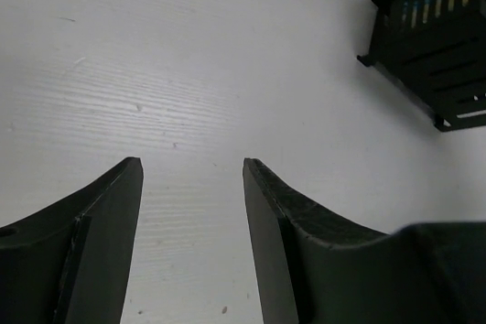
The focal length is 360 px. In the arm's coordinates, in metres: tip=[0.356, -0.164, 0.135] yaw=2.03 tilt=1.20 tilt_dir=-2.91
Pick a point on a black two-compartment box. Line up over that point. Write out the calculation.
Black two-compartment box: pixel (434, 36)
Going straight down, the gripper lands at: (110, 187)
Offset right in the image ≈ 0.297 m
Offset up in the image ≈ 0.156 m
Image right, in the arm's axes = (cos(yaw), sin(yaw)) = (cos(2.03), sin(2.03)) = (-0.443, 0.896)
Image up, in the arm's axes = (-sin(yaw), cos(yaw)) = (-0.896, -0.443)
Move = offset right × image right + offset up × image up = 0.297 × (-0.443, 0.896) + 0.156 × (-0.896, -0.443) = (-0.271, 0.197) m
New position = tip + move = (0.356, -0.164) + (-0.271, 0.197) = (0.085, 0.033) m
Distance to move = √((-0.271)² + 0.197²) = 0.335 m
Already lined up (within 0.02 m)? 0.335 ≥ 0.02, so no
